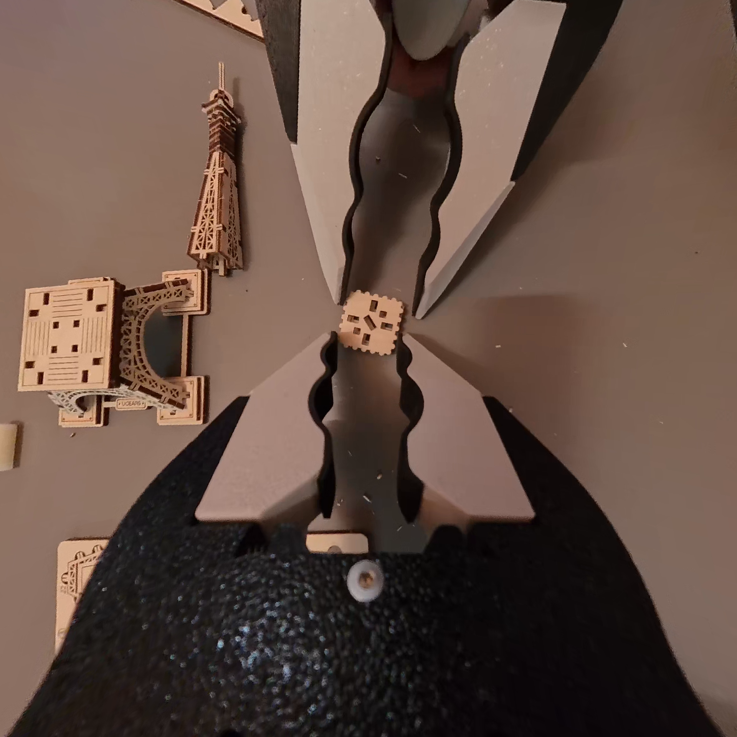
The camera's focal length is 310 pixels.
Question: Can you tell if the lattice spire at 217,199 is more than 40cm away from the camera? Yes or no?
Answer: No.

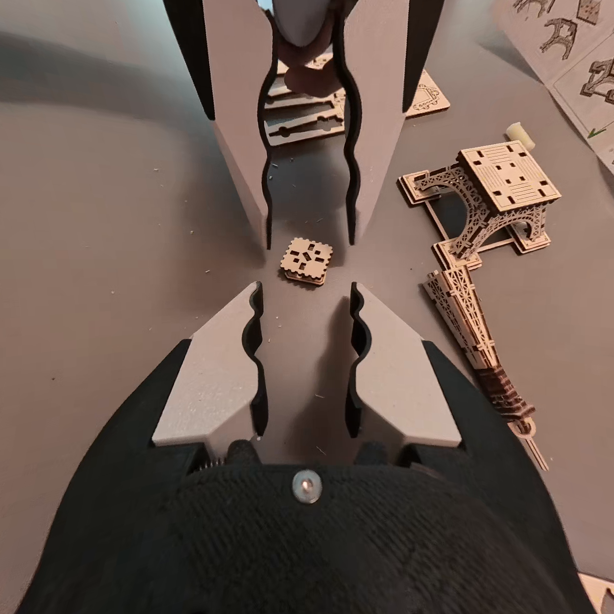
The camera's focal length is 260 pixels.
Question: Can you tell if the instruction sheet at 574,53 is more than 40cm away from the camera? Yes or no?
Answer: No.

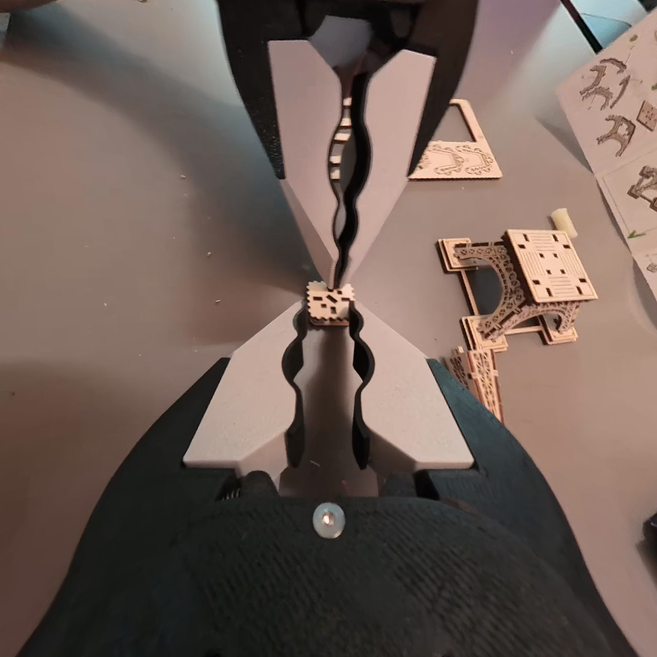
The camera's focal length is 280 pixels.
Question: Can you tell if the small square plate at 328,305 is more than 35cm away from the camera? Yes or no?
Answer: No.

